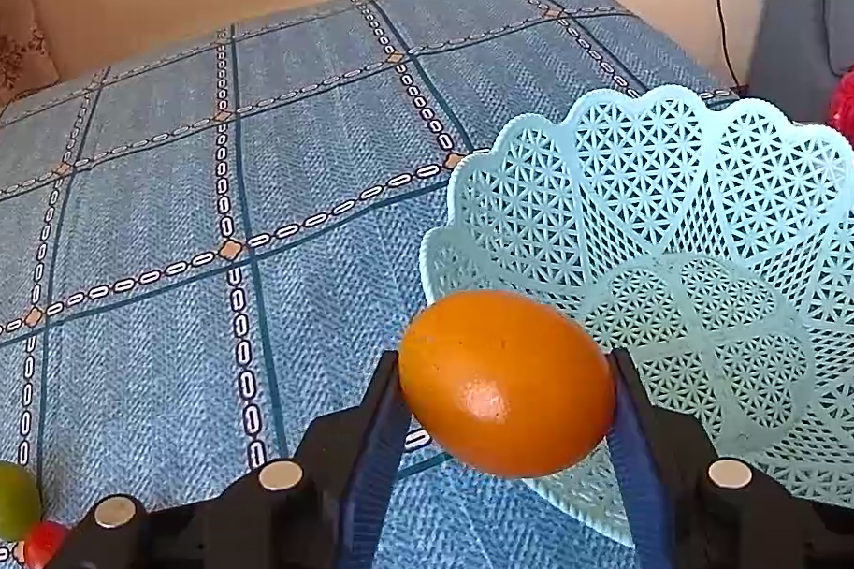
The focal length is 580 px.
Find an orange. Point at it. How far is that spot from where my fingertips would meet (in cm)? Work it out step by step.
Where the fingertips would meet: pixel (504, 368), depth ≈ 13.1 cm
Orange: pixel (507, 383), depth ≈ 9.6 cm
Forward = object depth - fingertip depth = 9.6 - 13.1 = -3.5 cm
Right of the fingertips ≈ 0.1 cm
Down from the fingertips ≈ -0.7 cm
Straight-line distance = √(forward² + right² + down²) = √((-3.5)² + 0.1² + (-0.7)²) = 3.6 cm
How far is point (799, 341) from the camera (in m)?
0.222
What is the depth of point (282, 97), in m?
0.362
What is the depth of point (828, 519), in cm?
6.6
